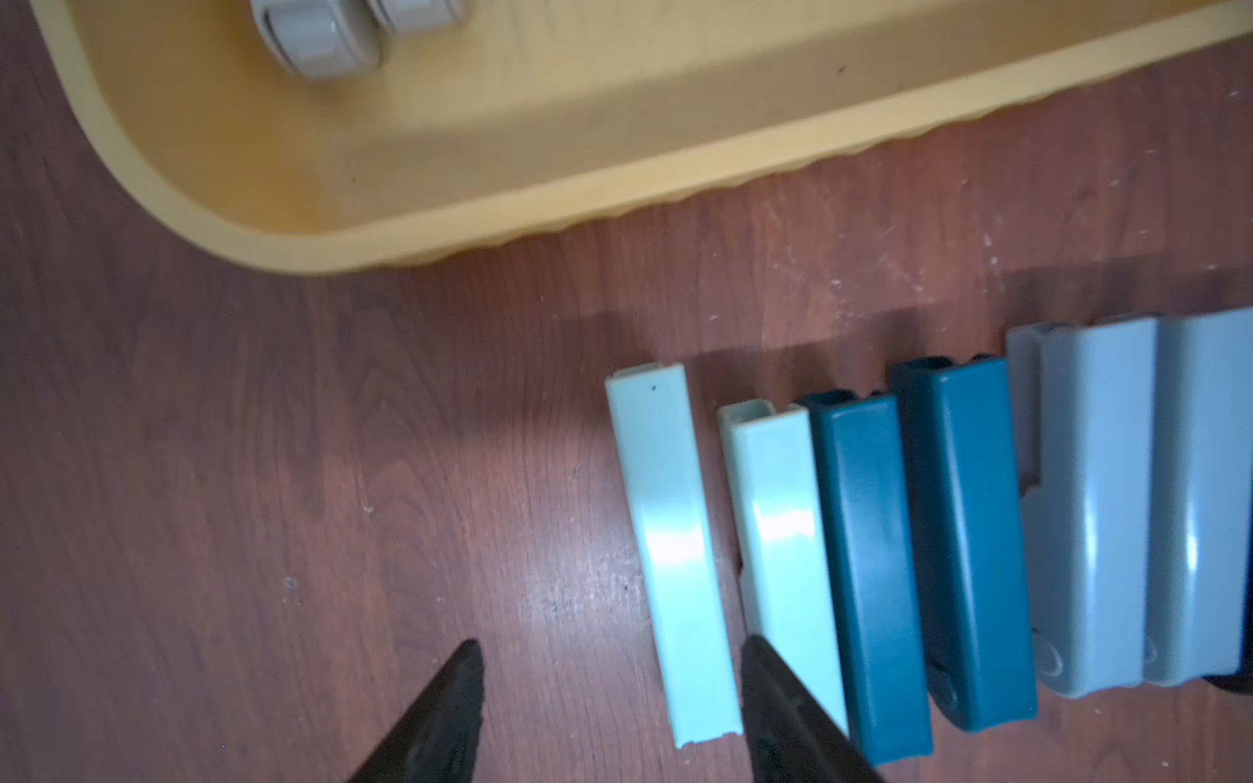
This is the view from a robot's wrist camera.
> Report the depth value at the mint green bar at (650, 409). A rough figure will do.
About 15 centimetres
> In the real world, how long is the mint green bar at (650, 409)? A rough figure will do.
About 14 centimetres
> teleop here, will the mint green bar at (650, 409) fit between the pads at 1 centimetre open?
No
